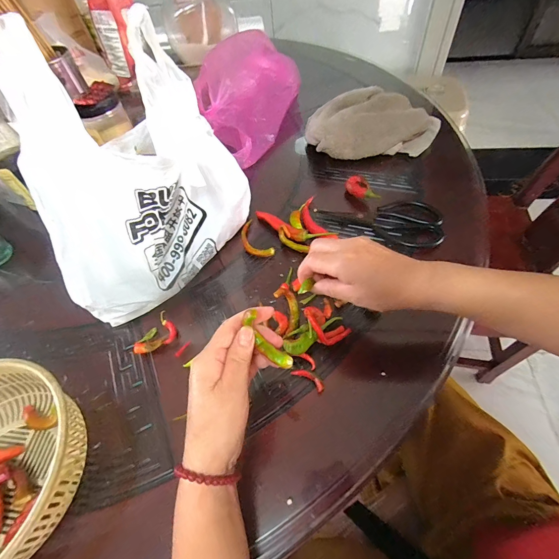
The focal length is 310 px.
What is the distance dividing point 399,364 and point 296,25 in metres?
1.337

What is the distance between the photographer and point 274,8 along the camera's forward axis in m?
1.126

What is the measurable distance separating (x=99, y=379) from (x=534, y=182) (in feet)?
3.534

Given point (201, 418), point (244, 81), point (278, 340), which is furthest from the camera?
point (244, 81)

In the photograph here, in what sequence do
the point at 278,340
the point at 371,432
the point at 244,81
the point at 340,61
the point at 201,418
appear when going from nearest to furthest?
the point at 201,418
the point at 278,340
the point at 371,432
the point at 244,81
the point at 340,61

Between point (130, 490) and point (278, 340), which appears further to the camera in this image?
point (130, 490)

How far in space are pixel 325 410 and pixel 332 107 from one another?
0.517m

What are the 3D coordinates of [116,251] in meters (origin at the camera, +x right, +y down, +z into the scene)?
(-0.177, -0.030, 0.338)

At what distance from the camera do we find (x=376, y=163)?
0.563m

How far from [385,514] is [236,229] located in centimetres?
50.9

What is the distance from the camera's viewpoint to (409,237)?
1.464ft

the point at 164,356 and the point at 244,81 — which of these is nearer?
the point at 164,356

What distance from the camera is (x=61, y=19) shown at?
71.6cm

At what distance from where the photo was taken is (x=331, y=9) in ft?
3.759

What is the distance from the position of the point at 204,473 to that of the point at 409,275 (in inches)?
8.89

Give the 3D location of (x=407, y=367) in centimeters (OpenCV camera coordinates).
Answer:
(17.4, 12.0, 41.6)

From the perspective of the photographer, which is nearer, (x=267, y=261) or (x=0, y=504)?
(x=0, y=504)

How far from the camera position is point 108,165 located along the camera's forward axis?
301 mm

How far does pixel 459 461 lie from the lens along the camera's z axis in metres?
0.445

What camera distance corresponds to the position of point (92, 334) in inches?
16.50

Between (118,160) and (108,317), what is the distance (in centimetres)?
19.5

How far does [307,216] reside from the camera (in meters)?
0.483

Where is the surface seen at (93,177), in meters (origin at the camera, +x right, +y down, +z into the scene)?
(-0.182, -0.100, 0.304)
